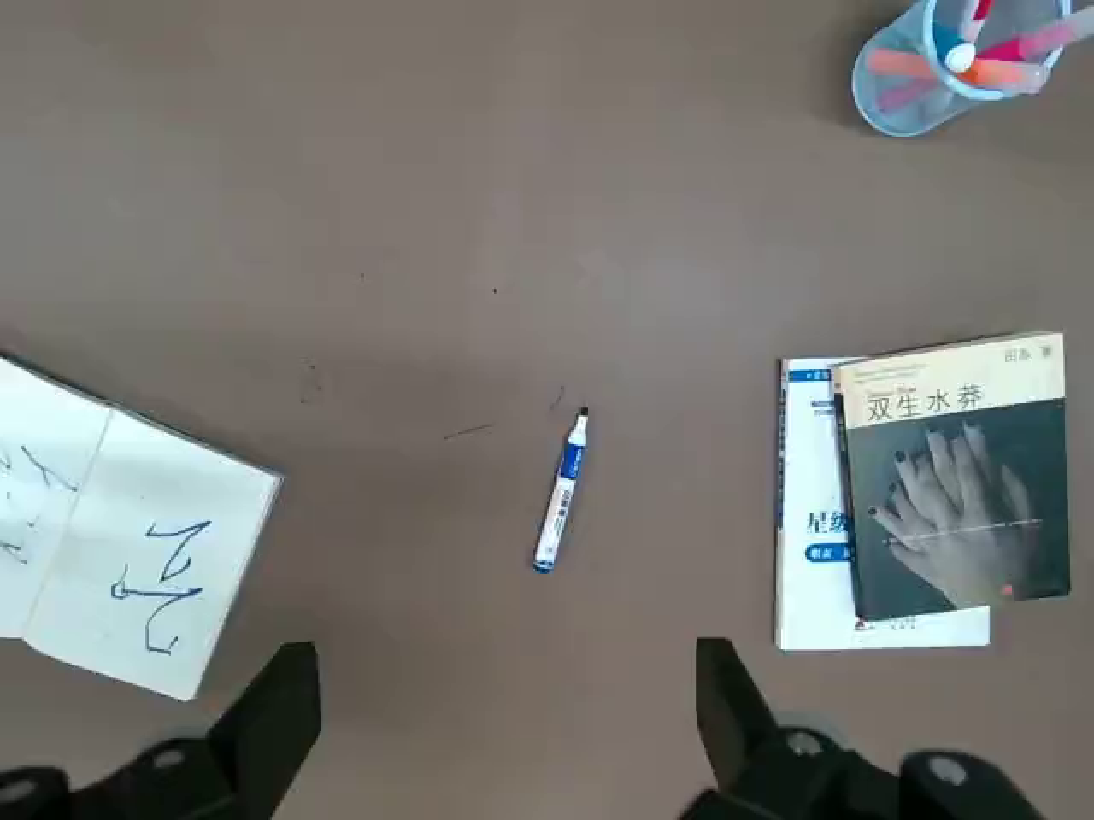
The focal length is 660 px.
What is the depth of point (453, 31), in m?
0.492
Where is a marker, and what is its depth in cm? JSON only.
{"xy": [556, 516], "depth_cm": 52.3}
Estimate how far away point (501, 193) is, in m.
0.506
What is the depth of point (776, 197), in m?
0.507
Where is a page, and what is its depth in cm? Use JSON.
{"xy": [168, 513], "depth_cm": 52.9}
